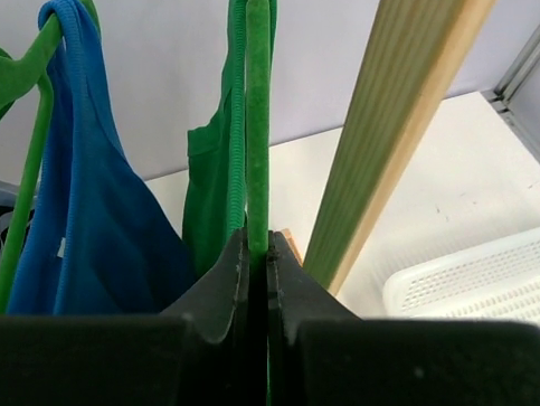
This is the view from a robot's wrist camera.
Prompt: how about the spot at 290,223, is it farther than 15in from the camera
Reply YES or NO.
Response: YES

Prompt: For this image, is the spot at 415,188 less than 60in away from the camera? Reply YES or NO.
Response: YES

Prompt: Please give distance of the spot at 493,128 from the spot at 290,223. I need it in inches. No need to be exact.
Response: About 17in

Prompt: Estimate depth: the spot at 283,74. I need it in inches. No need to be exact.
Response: About 24in

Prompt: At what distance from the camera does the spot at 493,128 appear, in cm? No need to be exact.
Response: About 80cm

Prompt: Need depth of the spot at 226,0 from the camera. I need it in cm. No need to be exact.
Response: About 47cm

